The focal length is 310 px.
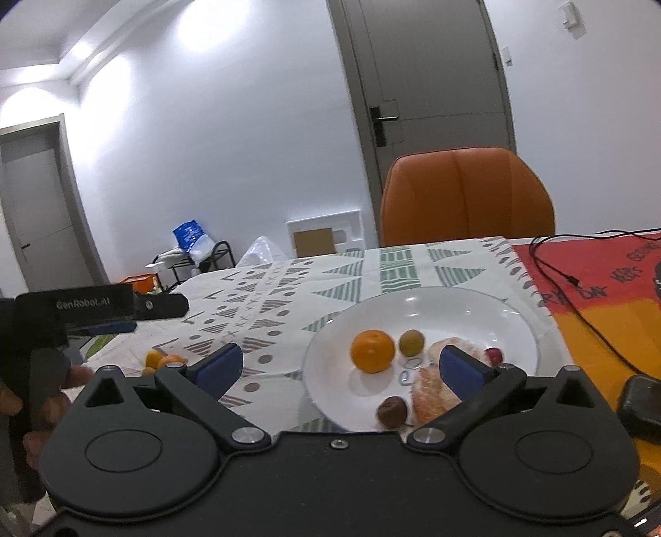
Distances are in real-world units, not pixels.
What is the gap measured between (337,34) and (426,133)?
30.28 inches

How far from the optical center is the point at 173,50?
147.8 cm

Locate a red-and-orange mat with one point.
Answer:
[612,281]

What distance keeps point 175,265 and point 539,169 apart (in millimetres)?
2323

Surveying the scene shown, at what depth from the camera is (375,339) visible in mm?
271

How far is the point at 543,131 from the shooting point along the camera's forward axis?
41.47 inches

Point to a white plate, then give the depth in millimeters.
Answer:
(517, 318), 250 millimeters

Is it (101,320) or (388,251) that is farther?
(388,251)

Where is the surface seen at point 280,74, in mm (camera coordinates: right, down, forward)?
(-347, -1153, 1501)

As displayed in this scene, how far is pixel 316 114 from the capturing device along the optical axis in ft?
5.178

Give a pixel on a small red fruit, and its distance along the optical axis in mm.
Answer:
(493, 354), 226 mm

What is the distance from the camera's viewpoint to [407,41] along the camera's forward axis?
1308 mm

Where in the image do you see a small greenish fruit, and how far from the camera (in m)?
[411, 342], 0.282 m

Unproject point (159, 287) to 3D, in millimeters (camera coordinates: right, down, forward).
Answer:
(-1375, 109, 2058)

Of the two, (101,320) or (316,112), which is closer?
(101,320)

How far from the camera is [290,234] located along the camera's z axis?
1.879m

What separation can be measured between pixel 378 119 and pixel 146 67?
69.33 inches

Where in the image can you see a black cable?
(554, 269)

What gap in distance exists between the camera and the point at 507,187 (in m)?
0.710

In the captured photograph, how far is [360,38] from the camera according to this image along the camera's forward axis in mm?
1343

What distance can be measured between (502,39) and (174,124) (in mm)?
2093

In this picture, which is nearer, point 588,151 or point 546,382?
point 546,382

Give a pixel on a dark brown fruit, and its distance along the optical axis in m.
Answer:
[391,411], 0.210 m
